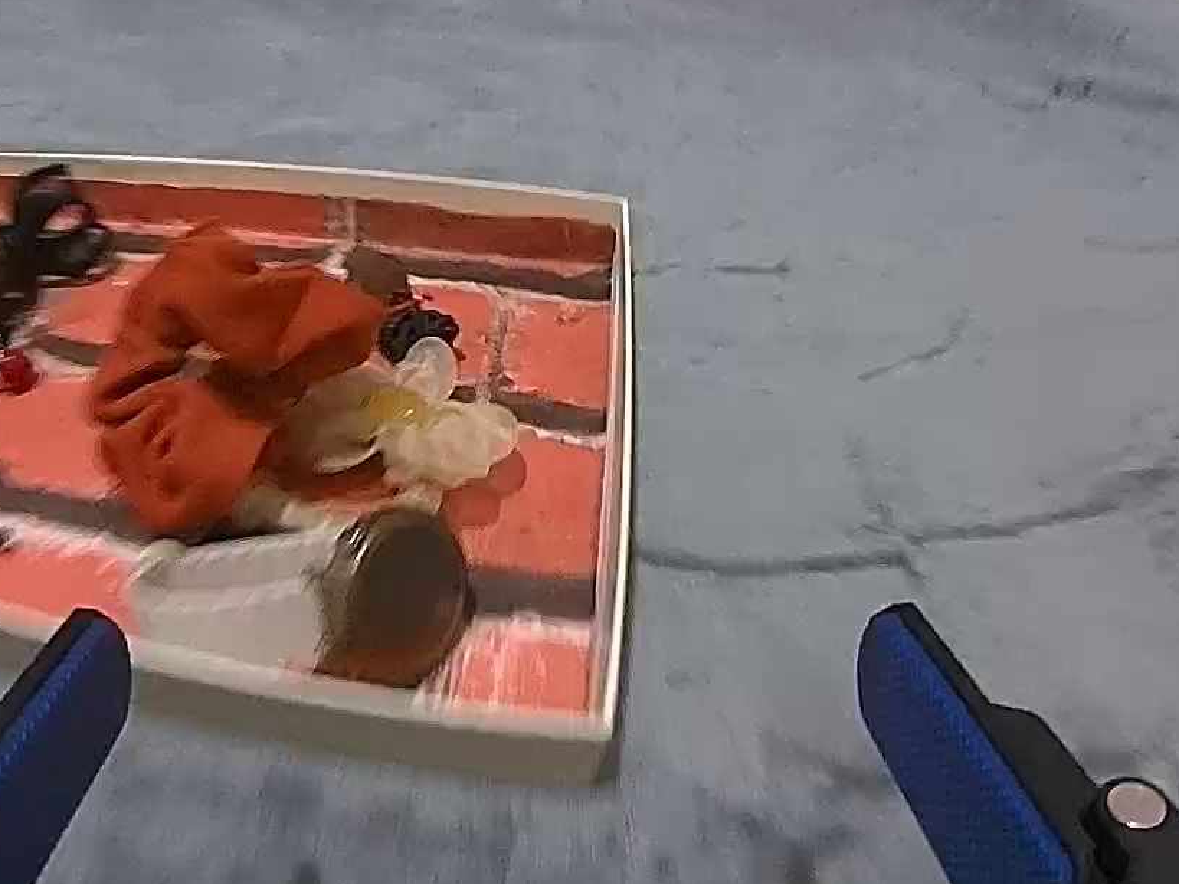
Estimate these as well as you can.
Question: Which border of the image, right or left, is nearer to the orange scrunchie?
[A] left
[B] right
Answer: [A] left

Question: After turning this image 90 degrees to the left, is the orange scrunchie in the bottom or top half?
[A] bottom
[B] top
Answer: [A] bottom

